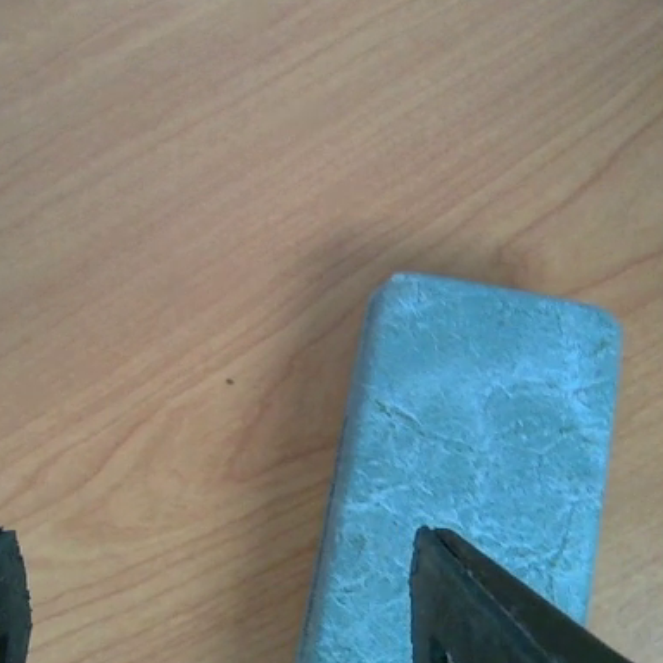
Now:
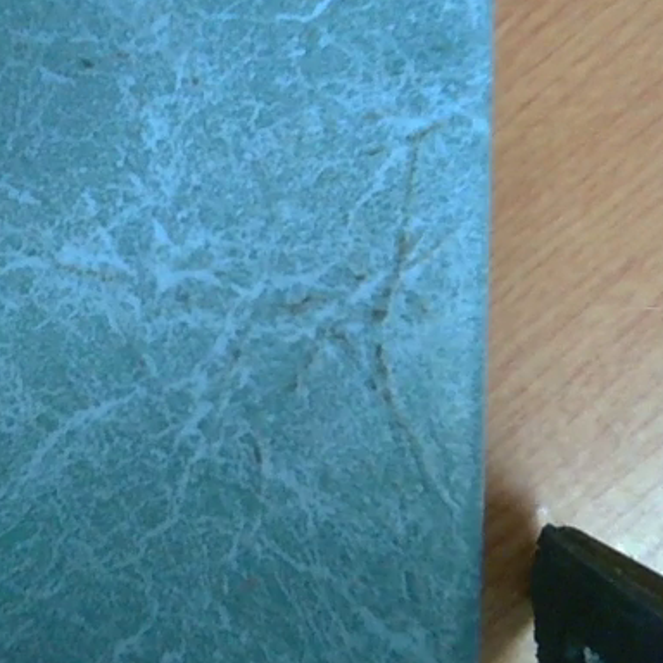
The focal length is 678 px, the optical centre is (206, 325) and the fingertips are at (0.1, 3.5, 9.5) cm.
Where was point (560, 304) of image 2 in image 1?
[621, 569]
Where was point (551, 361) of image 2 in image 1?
[614, 596]
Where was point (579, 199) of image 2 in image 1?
[634, 520]
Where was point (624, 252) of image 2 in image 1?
[653, 550]
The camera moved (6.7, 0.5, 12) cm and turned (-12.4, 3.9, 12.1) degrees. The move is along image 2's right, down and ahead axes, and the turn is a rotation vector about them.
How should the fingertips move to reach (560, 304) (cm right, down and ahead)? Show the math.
Match in image 1: (621, 569)
Lens distortion: too large to triangulate
Depth by eye ≈ 9.5 cm
Right of the camera = (x - centre x) * depth / focal length = (560 - 206) * 9.5 / 678 = 5.0 cm
Down from the camera = (y - centre y) * depth / focal length = (304 - 325) * 9.5 / 678 = -0.3 cm
Offset = (right, down, depth) - fingertips = (5.0, -0.3, 9.5) - (0.1, 3.5, 9.5) = (4.9, -3.8, 0.0) cm
Is that point where the fingertips would close? no
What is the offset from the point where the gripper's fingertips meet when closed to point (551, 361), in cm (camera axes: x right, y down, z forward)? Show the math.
Match in image 1: (614, 596)
Lens distortion: small, but the parallax is too slight for a reliable depth
Depth by eye ≈ 9.6 cm
Right of the camera = (x - centre x) * depth / focal length = (551 - 206) * 9.6 / 678 = 4.9 cm
Down from the camera = (y - centre y) * depth / focal length = (361 - 325) * 9.6 / 678 = 0.5 cm
Offset = (right, down, depth) - fingertips = (4.9, 0.5, 9.6) - (0.1, 3.5, 9.5) = (4.8, -3.0, 0.1) cm
Is that point where the fingertips would close? no
